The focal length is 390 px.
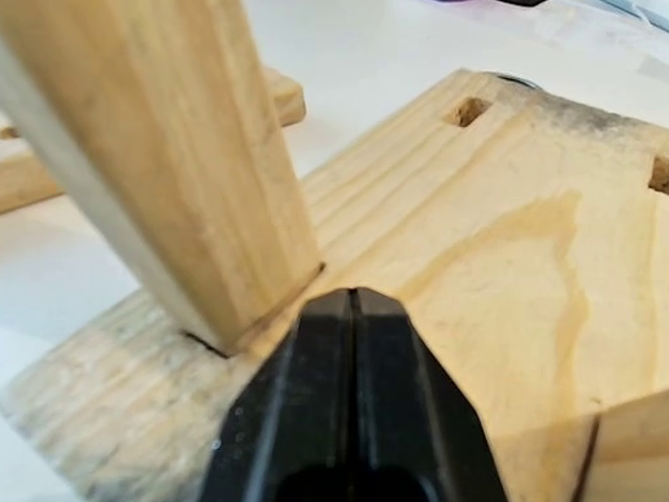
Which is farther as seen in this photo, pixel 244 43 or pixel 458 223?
pixel 458 223

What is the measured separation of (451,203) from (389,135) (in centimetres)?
4.7

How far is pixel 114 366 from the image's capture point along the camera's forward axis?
8.9 cm

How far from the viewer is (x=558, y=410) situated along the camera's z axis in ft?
0.274

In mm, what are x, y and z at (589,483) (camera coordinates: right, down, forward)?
(49, 45, 72)

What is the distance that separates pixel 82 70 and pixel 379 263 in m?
0.078

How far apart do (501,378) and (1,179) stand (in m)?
0.175

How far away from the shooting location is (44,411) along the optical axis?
0.081m

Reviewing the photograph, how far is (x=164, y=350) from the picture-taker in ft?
0.303

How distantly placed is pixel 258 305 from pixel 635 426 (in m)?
0.081

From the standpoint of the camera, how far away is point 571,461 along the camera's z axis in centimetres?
7.6

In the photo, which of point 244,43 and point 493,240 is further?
point 493,240

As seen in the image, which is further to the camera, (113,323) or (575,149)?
(575,149)

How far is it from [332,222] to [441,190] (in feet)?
0.132

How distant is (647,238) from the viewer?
4.73 inches

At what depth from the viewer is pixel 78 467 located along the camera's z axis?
2.89 inches

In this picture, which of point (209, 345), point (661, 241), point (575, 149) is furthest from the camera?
point (575, 149)

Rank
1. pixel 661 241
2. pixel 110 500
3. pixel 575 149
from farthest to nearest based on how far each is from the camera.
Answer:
pixel 575 149 > pixel 661 241 > pixel 110 500

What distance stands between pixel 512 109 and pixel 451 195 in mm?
71

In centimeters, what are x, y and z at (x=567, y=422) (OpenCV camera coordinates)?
(5.0, 3.7, 8.2)

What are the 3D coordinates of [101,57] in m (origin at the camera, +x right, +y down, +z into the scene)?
(-0.036, -0.029, 0.064)

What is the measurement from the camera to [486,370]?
0.294 ft

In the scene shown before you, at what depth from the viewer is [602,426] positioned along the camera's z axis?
7.9 centimetres
